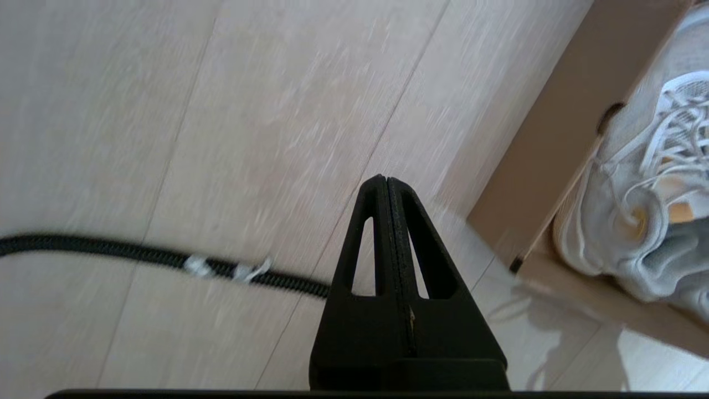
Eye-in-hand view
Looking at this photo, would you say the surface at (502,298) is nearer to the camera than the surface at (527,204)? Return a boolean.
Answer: false
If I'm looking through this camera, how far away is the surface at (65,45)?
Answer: About 335 millimeters from the camera.
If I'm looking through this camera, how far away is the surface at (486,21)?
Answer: Maybe 345 millimeters.
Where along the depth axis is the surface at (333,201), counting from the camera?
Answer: Its depth is about 401 millimeters.
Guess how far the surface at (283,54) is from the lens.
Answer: Depth: 347 millimeters.
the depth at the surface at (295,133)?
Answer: The camera is 374 millimeters from the surface at (295,133).
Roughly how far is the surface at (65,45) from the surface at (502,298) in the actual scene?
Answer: Approximately 545 millimeters.
